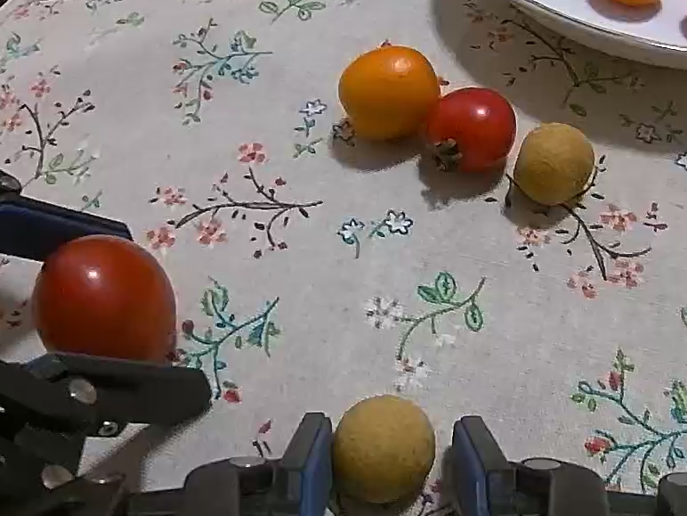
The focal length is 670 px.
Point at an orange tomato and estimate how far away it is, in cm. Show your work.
Location: (386, 86)
Edges: (347, 115), (432, 69)
Size in the image = √((432 - 347)² + (115 - 69)²) = 97 px
True size ≈ 3.2 cm
Depth = focal length · true size / size in the image = 670 · 3.2 / 97 = 22.1 cm
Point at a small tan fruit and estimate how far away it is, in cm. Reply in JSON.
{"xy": [382, 453], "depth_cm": 13.6}
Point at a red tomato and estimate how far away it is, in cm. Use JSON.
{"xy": [105, 299], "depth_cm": 16.5}
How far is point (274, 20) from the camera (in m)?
0.275
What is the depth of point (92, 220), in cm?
19.0
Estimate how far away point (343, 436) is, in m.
0.140
